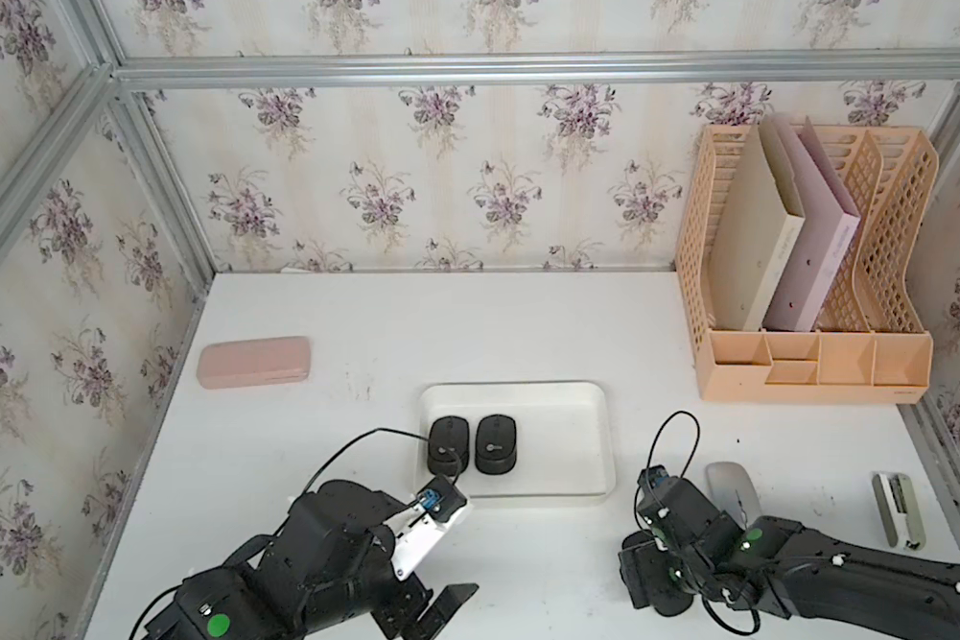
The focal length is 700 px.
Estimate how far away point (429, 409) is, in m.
1.04
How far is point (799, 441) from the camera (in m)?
1.02
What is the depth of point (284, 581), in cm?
52.0
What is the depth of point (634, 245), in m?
1.24
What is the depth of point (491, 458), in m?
0.96
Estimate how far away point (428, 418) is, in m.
1.03
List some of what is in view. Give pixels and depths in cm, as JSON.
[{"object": "black rounded wireless mouse", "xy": [495, 442], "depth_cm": 97.0}, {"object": "small black mouse with logo", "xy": [450, 443], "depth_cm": 97.9}, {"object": "beige folder", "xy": [757, 213], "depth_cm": 102.5}, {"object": "pink folder", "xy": [831, 218], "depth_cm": 89.4}, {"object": "peach desk file organizer", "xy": [870, 342], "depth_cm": 102.4}, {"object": "pink rectangular case", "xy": [288, 360], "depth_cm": 109.0}]
